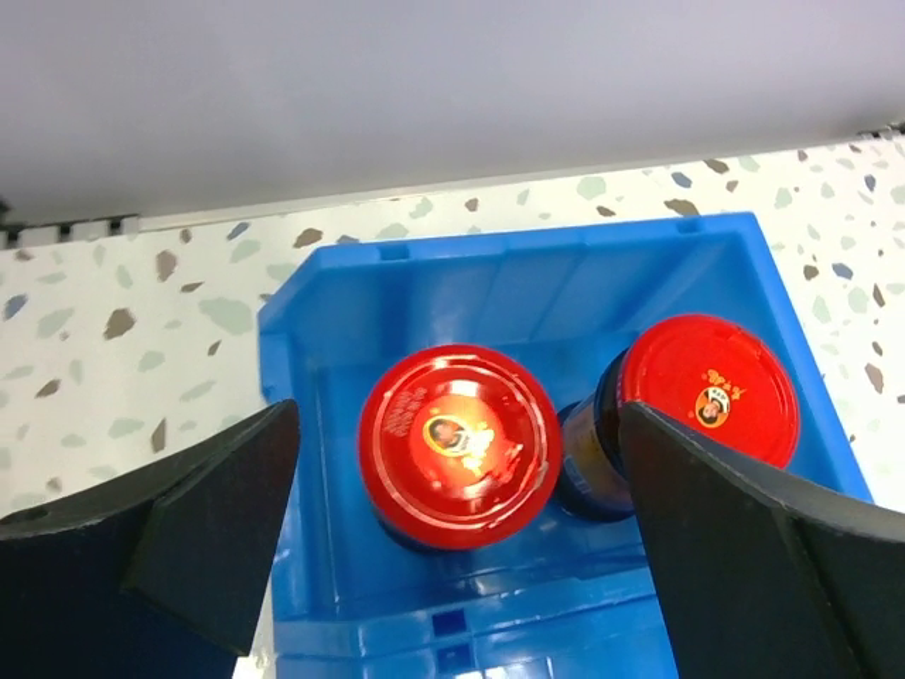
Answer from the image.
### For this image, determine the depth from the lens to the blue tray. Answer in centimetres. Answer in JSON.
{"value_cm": 18.9}

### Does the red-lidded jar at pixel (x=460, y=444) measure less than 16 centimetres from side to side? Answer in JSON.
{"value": true}

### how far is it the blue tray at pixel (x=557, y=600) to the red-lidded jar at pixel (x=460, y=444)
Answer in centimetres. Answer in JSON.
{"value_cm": 6.6}

